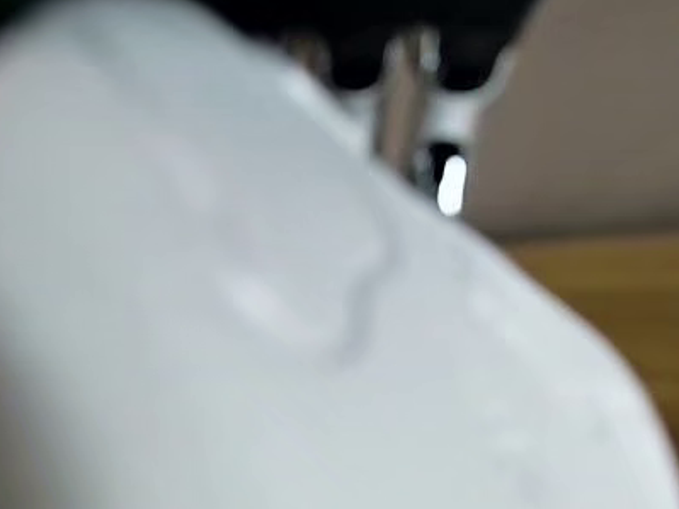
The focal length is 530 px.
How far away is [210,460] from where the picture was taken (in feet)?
0.231

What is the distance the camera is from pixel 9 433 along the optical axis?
0.068 m

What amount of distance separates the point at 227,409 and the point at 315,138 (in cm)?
4.1

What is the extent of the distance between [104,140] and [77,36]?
1.1 centimetres

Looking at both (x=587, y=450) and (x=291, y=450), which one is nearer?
(x=291, y=450)

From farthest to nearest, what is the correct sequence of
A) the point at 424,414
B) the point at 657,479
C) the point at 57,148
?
1. the point at 657,479
2. the point at 424,414
3. the point at 57,148

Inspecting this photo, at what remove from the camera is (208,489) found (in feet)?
0.231

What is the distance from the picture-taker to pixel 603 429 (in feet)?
0.368

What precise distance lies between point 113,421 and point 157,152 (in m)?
0.035

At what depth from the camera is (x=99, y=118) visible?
6.2 cm

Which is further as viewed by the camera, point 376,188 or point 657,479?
point 657,479

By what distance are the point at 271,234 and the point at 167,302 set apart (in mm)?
16

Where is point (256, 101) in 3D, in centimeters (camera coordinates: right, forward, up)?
(-1.1, 7.3, 2.0)

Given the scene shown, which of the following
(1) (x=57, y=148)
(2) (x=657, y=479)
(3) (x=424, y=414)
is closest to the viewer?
(1) (x=57, y=148)

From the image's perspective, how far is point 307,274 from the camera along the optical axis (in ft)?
0.247

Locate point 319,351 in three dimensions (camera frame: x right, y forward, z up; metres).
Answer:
(-0.003, 0.075, -0.014)

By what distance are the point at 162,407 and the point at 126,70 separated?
42 millimetres

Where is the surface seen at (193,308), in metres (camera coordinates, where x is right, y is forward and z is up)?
(-0.019, 0.069, -0.007)

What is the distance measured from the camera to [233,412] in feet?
0.234

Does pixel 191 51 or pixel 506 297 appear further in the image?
pixel 506 297

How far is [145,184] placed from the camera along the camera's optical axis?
0.065 metres

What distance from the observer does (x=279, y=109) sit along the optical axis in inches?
2.98
